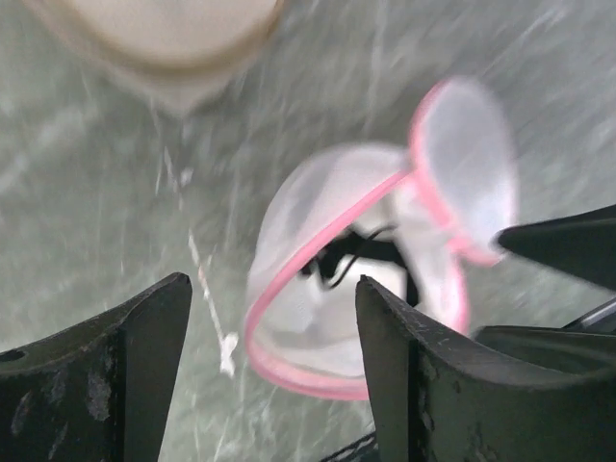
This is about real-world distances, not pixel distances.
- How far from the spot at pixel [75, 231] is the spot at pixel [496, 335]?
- 0.247 m
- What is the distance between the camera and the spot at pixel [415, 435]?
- 0.081 m
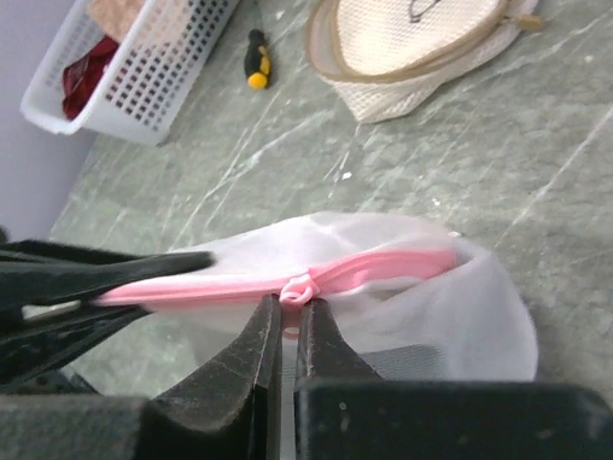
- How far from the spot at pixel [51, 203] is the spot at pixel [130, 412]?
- 0.825 m
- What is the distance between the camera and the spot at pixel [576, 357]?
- 0.250 m
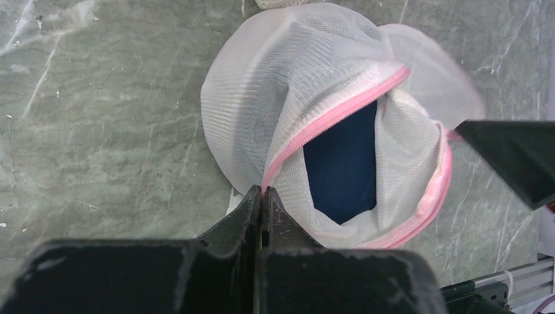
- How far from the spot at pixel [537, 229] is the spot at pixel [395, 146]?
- 0.509 m
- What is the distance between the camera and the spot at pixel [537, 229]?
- 0.519 m
